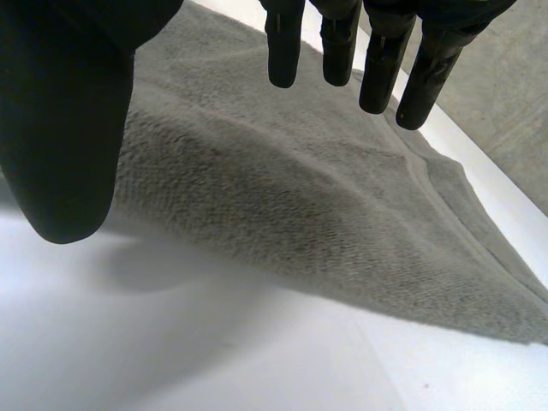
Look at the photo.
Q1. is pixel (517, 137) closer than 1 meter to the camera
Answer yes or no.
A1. yes

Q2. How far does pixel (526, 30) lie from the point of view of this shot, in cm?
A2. Around 55.6 centimeters.

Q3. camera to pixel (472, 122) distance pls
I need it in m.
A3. Roughly 0.624 meters.

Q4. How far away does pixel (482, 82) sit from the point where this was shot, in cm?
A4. Its depth is about 60.7 centimeters.

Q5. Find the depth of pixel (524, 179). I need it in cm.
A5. About 56.7 centimeters.

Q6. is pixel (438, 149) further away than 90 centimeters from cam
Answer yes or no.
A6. no

